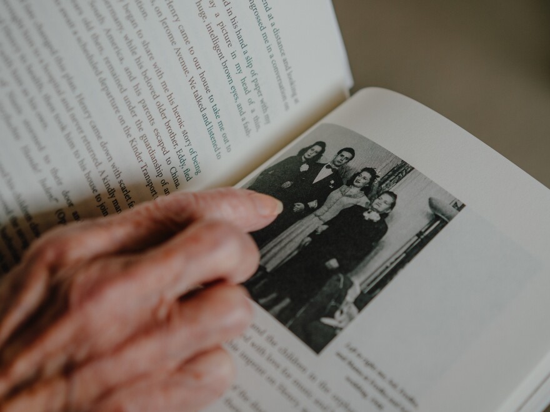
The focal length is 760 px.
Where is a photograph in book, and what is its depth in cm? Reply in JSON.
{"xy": [340, 229], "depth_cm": 29.7}
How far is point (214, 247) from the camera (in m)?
0.246
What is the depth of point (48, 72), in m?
0.277
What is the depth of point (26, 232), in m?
0.284
